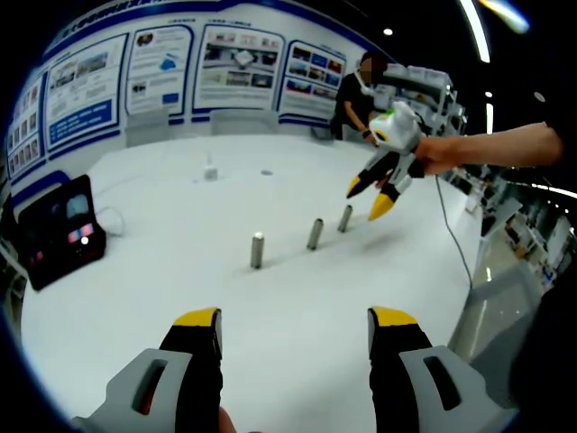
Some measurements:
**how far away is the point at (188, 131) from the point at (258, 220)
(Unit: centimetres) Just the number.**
193.8

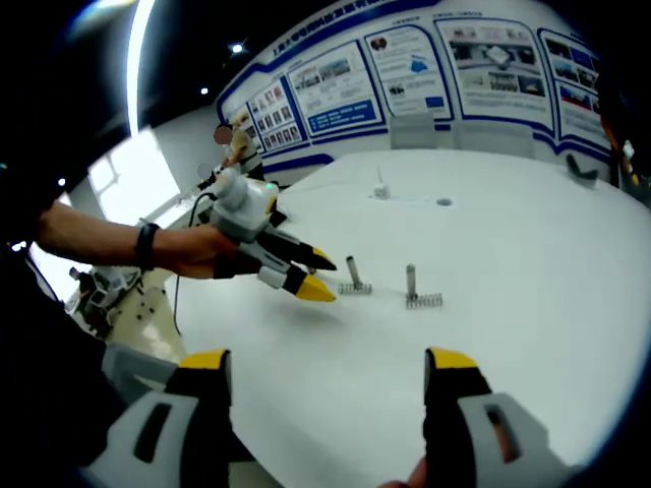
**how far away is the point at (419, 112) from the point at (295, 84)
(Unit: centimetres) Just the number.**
166.2

